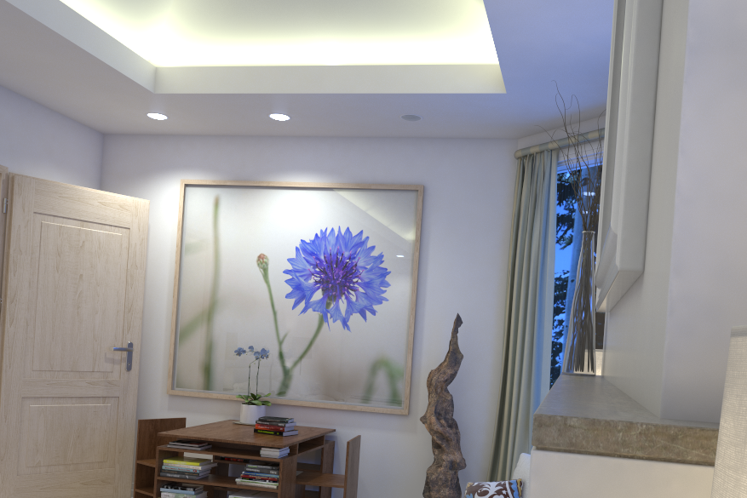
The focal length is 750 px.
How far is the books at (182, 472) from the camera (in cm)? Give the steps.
Opposite edges: (160, 472), (209, 473)
Real span ≈ 27.7 cm
Apparent span = sqrt((209 - 160)^2 + (473 - 472)^2) = 49 px
Distance from the camera = focal length * real span / apparent span = 750 * 27.7 / 49 = 424.0 cm
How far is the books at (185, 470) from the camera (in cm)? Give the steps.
Opposite edges: (161, 469), (210, 471)
Real span ≈ 27.3 cm
Apparent span = sqrt((210 - 161)^2 + (471 - 469)^2) = 49 px
Distance from the camera = focal length * real span / apparent span = 750 * 27.3 / 49 = 417.9 cm
